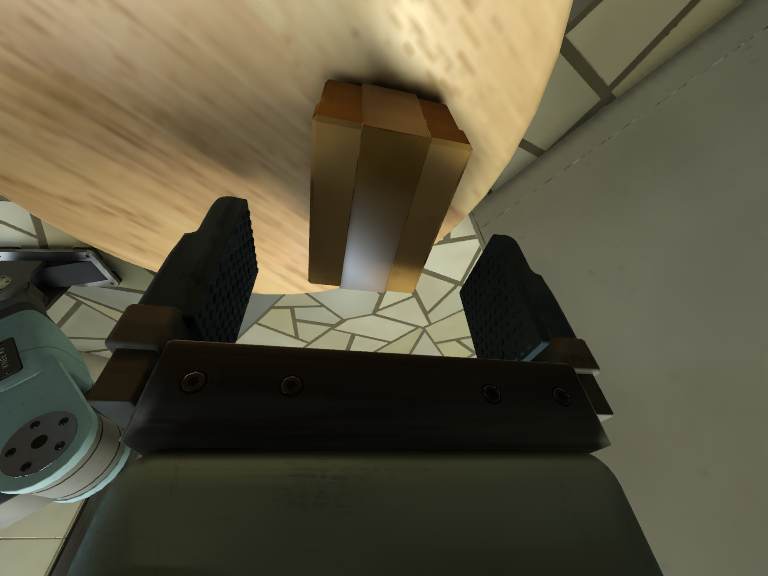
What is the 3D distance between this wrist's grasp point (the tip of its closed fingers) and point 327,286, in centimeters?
10.2

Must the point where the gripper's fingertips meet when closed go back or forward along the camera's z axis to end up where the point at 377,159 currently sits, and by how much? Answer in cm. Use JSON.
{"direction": "back", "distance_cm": 2.2}

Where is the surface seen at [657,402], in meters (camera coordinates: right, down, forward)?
(0.299, 0.125, 0.332)

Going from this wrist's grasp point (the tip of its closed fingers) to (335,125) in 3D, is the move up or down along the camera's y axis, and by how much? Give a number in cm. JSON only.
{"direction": "up", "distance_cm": 3.8}

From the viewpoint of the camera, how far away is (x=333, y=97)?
11.4 centimetres

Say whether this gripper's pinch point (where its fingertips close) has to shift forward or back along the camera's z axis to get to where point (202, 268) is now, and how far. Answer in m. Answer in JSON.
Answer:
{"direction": "back", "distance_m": 0.047}

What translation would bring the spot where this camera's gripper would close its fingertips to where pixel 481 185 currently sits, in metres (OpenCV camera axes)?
(0.059, -0.042, 0.038)

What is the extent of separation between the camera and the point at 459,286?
36.16 inches

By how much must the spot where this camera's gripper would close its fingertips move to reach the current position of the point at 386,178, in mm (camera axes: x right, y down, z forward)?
(6, -26, -17)

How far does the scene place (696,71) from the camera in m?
0.462

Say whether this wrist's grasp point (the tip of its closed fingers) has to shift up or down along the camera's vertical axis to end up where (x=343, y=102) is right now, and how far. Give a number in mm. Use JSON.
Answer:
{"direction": "up", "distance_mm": 54}

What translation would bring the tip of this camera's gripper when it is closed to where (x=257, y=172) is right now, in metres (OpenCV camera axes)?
(-0.061, -0.046, 0.029)

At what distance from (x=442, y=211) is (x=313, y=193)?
5.3 cm

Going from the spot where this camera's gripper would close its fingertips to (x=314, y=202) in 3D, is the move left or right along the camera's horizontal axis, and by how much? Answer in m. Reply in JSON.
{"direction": "left", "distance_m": 0.022}

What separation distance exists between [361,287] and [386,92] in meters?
0.088

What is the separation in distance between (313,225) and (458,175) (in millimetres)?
62

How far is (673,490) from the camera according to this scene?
296 millimetres

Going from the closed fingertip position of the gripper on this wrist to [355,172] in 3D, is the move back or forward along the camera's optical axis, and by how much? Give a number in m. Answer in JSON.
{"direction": "back", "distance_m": 0.019}

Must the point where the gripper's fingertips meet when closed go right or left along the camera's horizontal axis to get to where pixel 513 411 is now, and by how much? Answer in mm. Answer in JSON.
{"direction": "right", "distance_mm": 34}

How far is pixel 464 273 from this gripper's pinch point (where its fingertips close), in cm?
78.5
